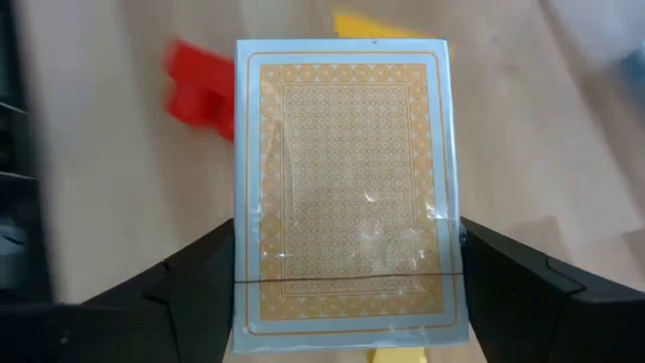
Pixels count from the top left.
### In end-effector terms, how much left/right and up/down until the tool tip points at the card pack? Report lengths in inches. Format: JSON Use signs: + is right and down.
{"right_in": -0.2, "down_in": -0.9}

